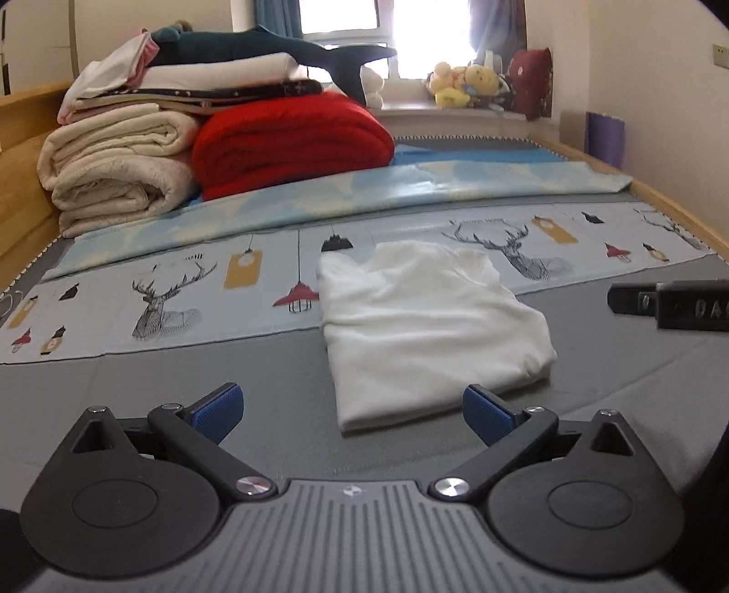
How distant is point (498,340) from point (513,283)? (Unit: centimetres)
Somewhere around 18.2 cm.
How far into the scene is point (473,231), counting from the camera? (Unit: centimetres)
Roughly 61.0 cm.
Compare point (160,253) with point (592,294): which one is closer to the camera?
The closer one is point (592,294).
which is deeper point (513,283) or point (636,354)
My answer is point (513,283).
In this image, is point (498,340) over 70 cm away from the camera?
No.
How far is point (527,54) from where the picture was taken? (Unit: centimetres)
The camera is 114.2 cm from point (527,54).
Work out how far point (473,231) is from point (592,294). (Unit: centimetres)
Close to 25.8 cm.
